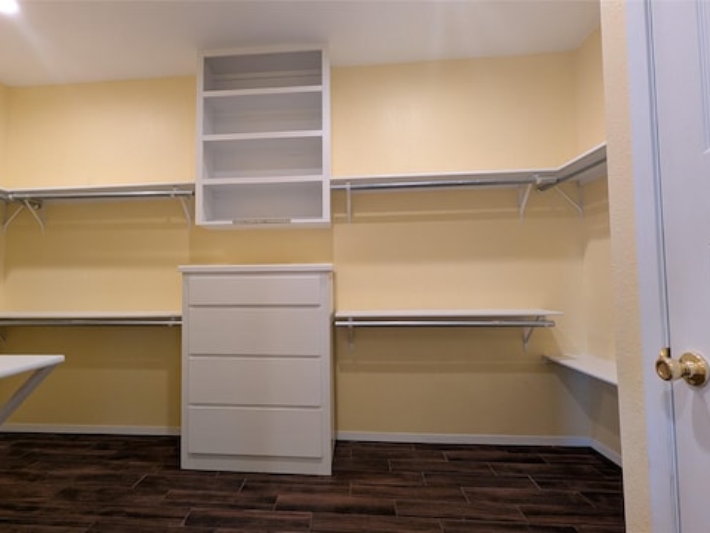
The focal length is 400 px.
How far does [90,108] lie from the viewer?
2.72 metres

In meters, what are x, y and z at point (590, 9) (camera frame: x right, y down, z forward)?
(1.28, -1.41, 2.33)

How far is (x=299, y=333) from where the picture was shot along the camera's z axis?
219cm

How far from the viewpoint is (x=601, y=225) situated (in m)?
2.46

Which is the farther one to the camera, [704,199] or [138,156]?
[138,156]

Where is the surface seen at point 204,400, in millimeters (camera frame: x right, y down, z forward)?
(-856, 757, 2172)

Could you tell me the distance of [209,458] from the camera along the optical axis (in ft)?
7.10

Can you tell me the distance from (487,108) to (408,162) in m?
0.61

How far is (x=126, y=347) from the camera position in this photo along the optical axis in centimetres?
265

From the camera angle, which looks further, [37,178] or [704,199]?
[37,178]

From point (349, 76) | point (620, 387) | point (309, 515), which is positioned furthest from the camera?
point (349, 76)

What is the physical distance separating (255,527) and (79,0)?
9.03 ft

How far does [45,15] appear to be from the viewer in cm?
205

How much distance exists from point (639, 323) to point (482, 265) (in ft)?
5.93

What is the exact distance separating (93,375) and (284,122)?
2.22 m

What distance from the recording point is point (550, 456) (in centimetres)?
249

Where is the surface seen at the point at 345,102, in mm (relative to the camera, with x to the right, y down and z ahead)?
(-79, -1126, 2743)

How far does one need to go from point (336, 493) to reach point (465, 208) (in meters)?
1.86

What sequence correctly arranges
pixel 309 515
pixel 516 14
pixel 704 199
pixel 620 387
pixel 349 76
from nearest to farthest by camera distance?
pixel 704 199 < pixel 620 387 < pixel 309 515 < pixel 516 14 < pixel 349 76

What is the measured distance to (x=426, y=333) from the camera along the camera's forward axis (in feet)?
8.77

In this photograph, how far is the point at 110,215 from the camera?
8.79 feet

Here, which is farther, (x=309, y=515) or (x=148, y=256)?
(x=148, y=256)

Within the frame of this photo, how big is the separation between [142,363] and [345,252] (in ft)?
5.31
